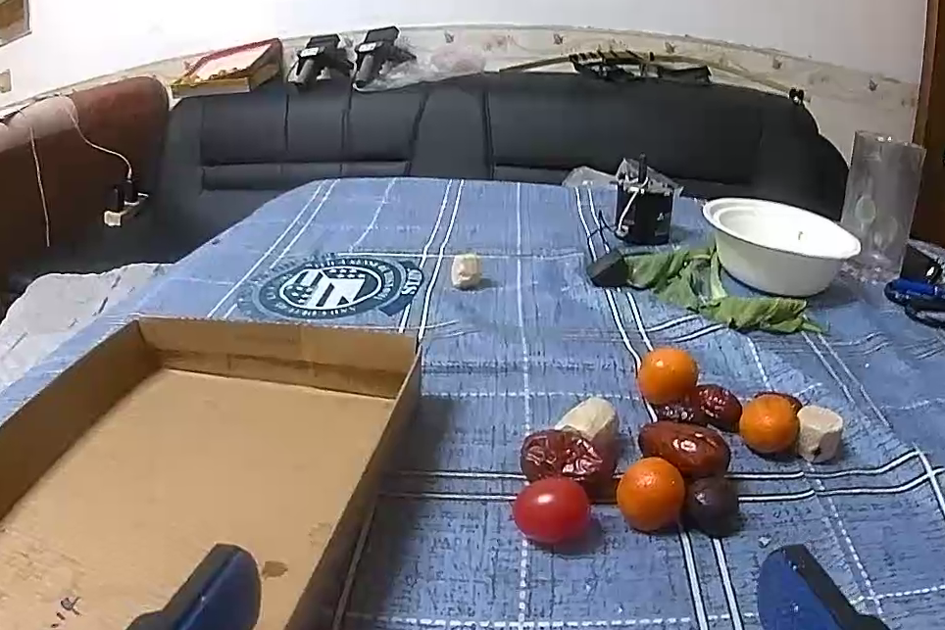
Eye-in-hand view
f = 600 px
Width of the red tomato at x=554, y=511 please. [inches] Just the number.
1.3
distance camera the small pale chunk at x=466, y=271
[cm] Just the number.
45.8
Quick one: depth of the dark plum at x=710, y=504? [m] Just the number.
0.246
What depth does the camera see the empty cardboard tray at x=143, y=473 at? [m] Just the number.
0.262
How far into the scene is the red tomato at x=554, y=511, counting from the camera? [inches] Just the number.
9.3
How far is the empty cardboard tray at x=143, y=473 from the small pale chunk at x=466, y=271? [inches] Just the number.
11.0
